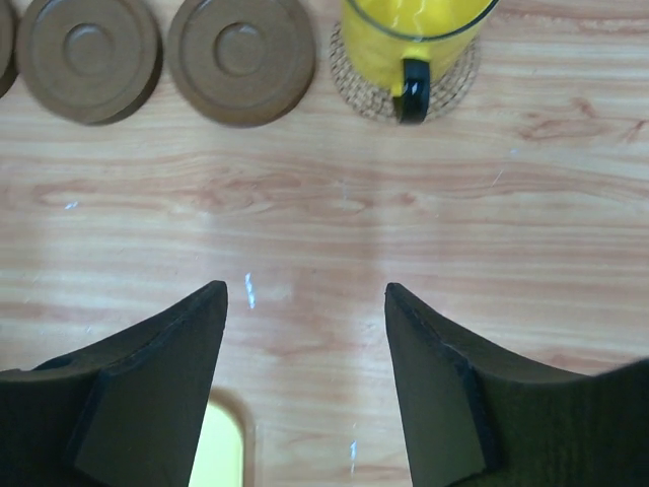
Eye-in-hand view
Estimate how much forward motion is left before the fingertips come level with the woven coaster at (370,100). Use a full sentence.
Along the gripper's pointing direction, the woven coaster at (370,100) lies ahead of the fingertips by 0.180 meters.
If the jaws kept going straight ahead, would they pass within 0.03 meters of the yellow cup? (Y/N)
N.
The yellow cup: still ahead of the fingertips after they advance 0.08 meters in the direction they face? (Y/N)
Y.
